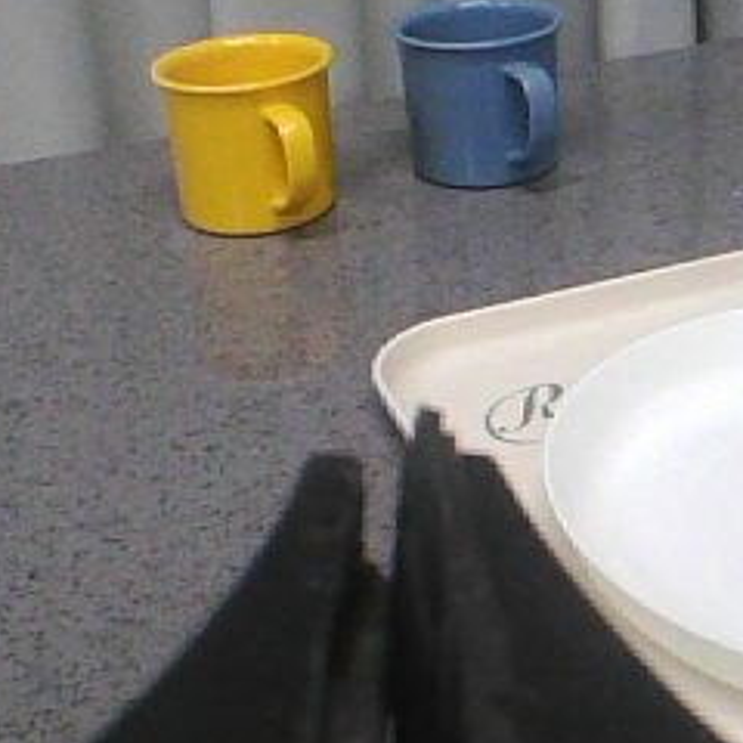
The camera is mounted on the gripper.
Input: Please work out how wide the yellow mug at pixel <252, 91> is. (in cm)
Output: 6.6
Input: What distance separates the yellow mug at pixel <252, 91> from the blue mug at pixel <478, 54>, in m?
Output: 0.099
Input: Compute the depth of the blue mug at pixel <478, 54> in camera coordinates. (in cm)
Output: 63.5
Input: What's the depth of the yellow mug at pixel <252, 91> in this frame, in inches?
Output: 23.8
